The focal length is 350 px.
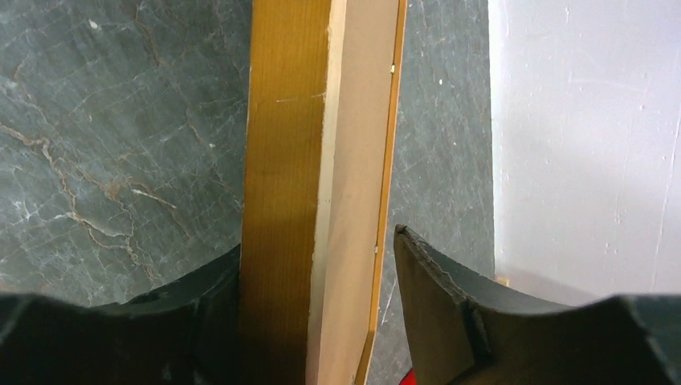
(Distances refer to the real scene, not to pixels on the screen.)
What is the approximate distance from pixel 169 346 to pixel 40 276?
0.233m

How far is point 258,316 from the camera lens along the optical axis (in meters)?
0.091

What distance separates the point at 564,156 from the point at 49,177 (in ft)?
2.137

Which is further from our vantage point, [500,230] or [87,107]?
[500,230]

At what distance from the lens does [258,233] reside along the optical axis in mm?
89

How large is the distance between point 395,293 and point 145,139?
14.22 inches

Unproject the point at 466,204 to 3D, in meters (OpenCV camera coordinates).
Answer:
(0.213, 0.019, 0.578)

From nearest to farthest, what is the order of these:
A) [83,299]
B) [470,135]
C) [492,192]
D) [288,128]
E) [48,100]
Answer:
[288,128], [48,100], [83,299], [470,135], [492,192]

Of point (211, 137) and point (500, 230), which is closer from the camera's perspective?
point (211, 137)

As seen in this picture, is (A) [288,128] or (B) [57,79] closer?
(A) [288,128]

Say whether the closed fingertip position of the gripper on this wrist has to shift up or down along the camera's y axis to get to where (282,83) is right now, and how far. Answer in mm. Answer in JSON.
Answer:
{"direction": "up", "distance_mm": 43}

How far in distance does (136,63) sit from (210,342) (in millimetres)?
234

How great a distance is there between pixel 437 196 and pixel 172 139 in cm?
37.5

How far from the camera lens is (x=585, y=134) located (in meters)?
0.531

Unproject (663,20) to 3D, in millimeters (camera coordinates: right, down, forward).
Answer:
(408, -218, 434)

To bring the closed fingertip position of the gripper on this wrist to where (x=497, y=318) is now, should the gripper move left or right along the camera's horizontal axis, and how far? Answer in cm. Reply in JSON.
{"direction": "right", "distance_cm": 2.6}

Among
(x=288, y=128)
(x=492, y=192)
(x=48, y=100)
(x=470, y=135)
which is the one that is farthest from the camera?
(x=492, y=192)

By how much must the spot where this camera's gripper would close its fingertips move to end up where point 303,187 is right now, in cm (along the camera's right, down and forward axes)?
(-0.7, -1.8, -6.5)

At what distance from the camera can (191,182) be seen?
27.3 cm

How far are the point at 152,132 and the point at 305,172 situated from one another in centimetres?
21.2

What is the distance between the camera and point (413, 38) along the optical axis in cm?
42.8

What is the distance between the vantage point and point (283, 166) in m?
0.085

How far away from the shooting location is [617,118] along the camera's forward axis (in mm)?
498

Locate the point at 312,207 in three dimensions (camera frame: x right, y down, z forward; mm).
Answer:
(-6, 3, 84)

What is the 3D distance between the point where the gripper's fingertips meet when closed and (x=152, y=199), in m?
0.173

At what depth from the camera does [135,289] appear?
10.08 inches

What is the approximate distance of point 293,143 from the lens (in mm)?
84
